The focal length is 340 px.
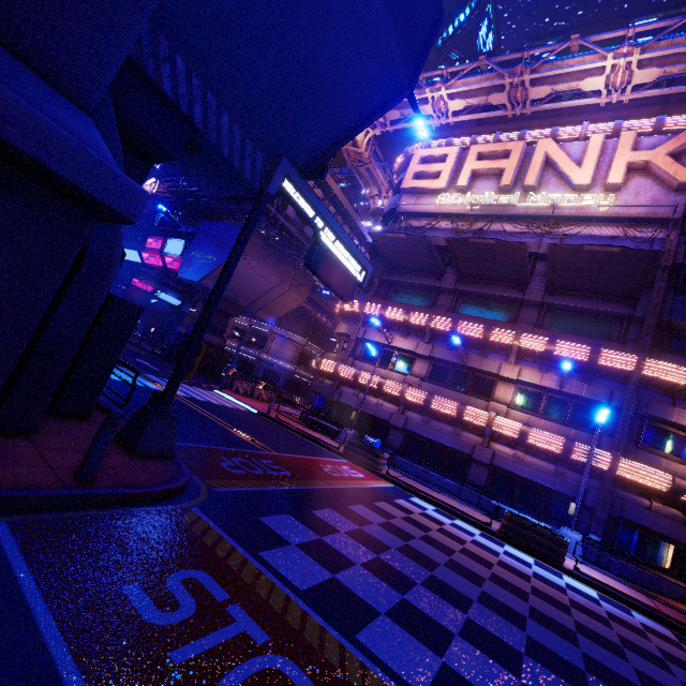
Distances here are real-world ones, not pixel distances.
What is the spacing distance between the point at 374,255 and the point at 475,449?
1703 centimetres

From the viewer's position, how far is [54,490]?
443 cm

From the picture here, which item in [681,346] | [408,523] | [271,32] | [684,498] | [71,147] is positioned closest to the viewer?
[71,147]

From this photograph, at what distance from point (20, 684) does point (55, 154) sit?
450 centimetres

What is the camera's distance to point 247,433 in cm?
1384

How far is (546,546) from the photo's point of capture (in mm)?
12516

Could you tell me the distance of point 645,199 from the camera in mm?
17469

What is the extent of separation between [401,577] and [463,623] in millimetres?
1215

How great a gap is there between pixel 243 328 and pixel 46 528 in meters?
54.9

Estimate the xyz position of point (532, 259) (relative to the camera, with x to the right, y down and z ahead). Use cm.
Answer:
(1126, -494, 2041)

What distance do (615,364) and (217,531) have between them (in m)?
18.3

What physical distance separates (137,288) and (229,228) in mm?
32717

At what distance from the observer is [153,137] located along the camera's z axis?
7715 mm

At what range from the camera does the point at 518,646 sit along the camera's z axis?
566 cm

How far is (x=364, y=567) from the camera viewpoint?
627cm

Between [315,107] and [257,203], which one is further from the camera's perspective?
[315,107]

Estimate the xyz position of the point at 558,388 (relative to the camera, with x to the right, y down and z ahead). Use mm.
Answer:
(10990, 2318, 17453)

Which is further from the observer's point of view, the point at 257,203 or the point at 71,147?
the point at 257,203

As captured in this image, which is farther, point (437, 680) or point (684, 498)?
point (684, 498)

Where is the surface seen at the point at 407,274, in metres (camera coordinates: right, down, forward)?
(4.54, -4.77, 24.03)

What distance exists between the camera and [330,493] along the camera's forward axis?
1013cm

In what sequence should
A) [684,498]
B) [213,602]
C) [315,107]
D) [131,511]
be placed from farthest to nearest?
[684,498] → [315,107] → [131,511] → [213,602]

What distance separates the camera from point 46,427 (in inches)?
246
